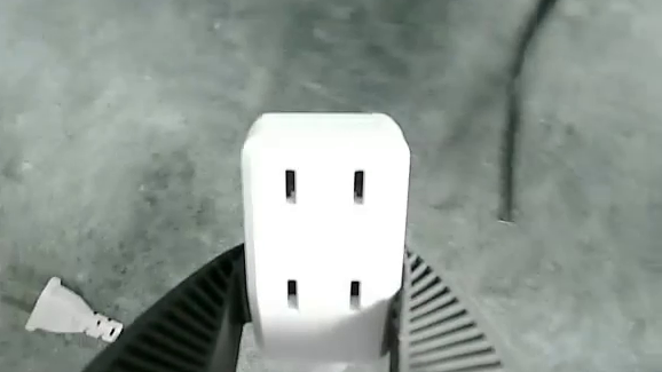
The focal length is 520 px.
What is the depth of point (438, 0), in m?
0.175
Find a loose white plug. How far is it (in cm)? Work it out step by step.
Position in the image: (70, 315)
Opposite edges: (36, 299), (99, 339)
Size in pixels = √((99 - 36)² + (339 - 299)²) = 75 px
True size ≈ 3.4 cm
Depth = focal length × true size / size in pixels = 520 × 3.4 / 75 = 23.6 cm
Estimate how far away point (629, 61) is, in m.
0.181
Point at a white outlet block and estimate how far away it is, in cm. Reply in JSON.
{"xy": [325, 236], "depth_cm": 10.3}
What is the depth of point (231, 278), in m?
0.116
